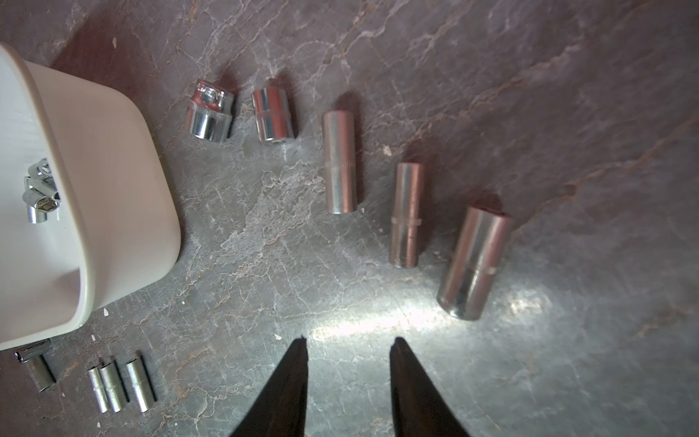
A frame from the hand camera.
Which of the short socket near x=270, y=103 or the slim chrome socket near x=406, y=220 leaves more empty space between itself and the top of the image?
The slim chrome socket

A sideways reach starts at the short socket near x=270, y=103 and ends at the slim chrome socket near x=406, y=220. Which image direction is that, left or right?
Right

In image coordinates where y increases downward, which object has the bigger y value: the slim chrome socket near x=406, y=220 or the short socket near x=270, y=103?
The slim chrome socket

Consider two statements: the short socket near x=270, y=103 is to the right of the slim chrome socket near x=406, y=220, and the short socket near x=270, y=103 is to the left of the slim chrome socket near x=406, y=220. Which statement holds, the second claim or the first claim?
The second claim

